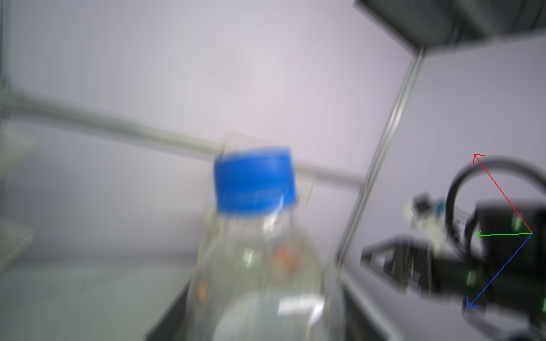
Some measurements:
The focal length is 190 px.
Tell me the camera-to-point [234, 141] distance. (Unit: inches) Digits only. 24.6
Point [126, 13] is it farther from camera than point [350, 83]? nope
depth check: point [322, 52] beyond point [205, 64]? yep
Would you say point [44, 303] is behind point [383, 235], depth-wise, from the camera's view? nope
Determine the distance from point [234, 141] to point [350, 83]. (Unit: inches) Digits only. 18.9
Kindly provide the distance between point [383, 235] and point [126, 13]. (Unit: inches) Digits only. 43.2
